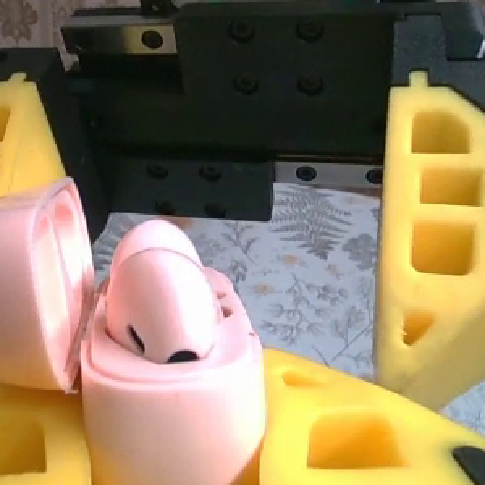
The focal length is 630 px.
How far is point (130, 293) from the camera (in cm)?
6.9
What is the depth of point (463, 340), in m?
0.102
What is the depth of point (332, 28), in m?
0.143
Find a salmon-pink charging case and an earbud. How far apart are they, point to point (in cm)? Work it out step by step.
Salmon-pink charging case: pixel (173, 429), depth ≈ 6.1 cm
Earbud: pixel (162, 304), depth ≈ 6.7 cm
Difference in the image plane ≈ 1.1 cm
Depth difference = 6.7 − 6.1 = 0.6 cm
Distance = √(difference in the image plane² + depth difference²) = √(1.1² + 0.6²) = 1.3 cm
